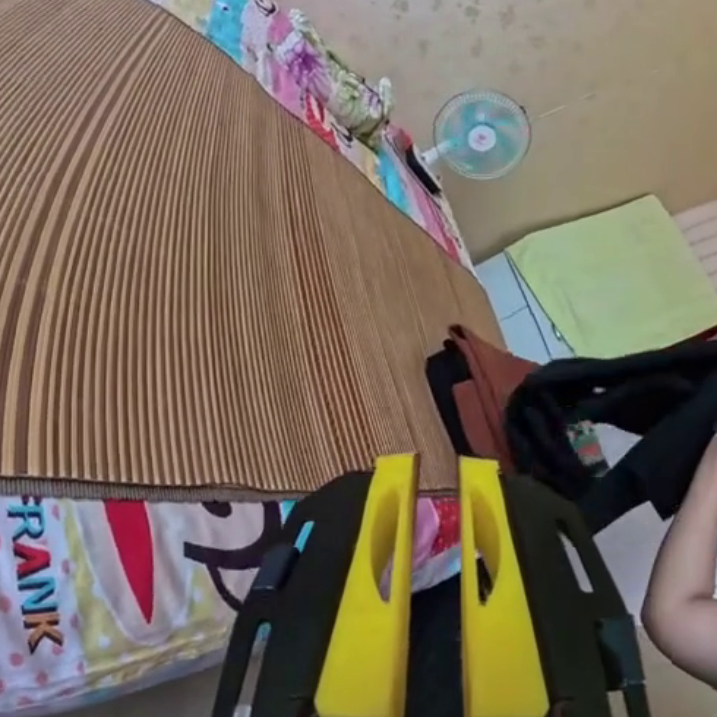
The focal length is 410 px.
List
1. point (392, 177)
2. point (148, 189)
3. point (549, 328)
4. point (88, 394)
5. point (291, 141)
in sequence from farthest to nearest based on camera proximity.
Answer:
1. point (549, 328)
2. point (392, 177)
3. point (291, 141)
4. point (148, 189)
5. point (88, 394)

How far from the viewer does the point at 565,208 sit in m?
2.05

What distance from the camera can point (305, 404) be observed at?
42.4 cm

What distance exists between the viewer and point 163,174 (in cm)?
39.9

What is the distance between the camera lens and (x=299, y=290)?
510mm

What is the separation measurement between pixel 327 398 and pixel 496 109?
51.33 inches

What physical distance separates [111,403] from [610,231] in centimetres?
242.2

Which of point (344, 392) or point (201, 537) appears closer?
point (201, 537)

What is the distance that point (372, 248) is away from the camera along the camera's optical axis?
76.6 cm

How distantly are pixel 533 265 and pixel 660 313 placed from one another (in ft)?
2.37

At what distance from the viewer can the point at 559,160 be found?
1766 millimetres

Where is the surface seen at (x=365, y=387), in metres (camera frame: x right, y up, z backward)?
(0.008, -0.035, -0.520)

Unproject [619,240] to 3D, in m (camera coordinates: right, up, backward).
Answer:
(1.361, 0.723, -1.953)

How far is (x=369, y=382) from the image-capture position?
531 mm

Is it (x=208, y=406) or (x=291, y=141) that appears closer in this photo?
(x=208, y=406)

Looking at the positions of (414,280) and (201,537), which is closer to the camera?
(201,537)

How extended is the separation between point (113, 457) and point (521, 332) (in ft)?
6.63

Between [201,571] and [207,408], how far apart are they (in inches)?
4.84

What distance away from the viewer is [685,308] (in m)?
1.71

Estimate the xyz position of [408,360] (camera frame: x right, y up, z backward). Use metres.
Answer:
(0.079, -0.003, -0.660)

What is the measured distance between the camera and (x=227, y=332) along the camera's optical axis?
378 mm

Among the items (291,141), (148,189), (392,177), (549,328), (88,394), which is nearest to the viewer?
(88,394)

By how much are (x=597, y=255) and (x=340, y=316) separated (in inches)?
78.16
